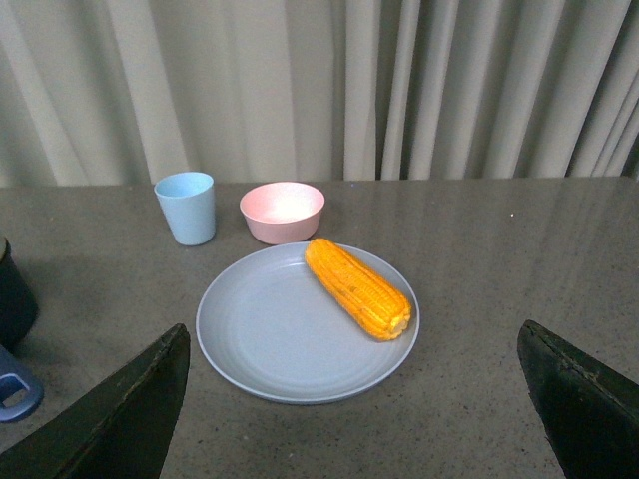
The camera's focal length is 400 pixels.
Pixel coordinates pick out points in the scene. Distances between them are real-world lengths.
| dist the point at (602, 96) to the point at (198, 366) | 72.8 centimetres |
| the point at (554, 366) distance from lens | 8.5 centimetres |
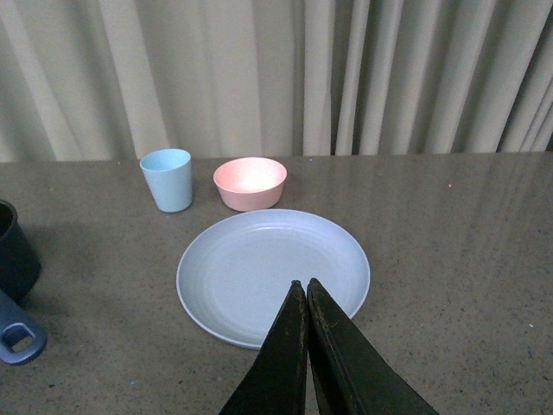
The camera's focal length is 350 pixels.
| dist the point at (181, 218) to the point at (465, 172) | 53.5 centimetres |
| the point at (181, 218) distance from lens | 54.4 centimetres |
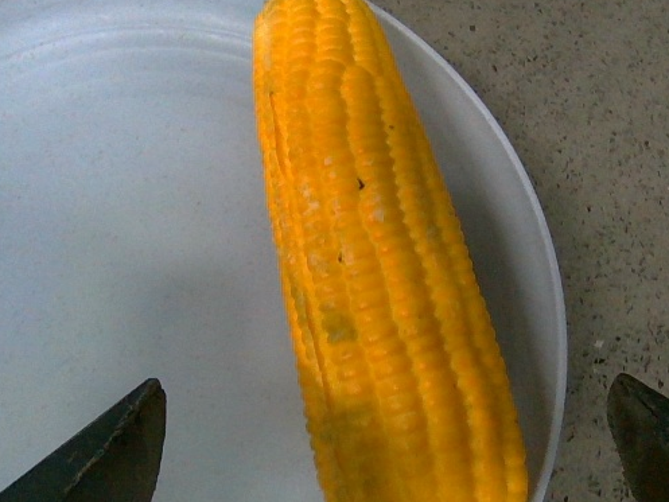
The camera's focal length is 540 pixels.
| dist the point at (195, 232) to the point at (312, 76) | 5.9 centimetres |
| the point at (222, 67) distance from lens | 18.3 centimetres |
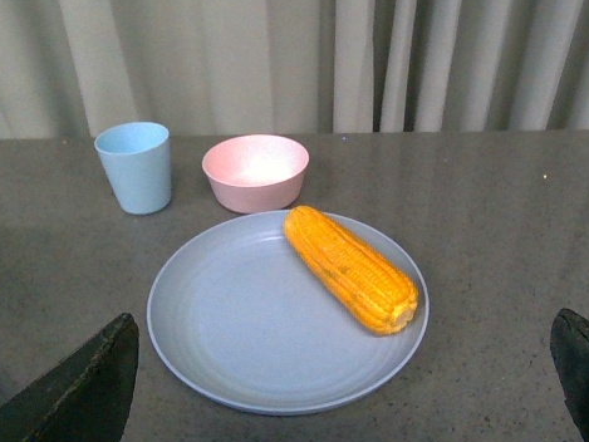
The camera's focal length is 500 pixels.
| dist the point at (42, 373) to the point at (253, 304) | 16.9 centimetres |
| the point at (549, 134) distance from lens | 71.9 centimetres |
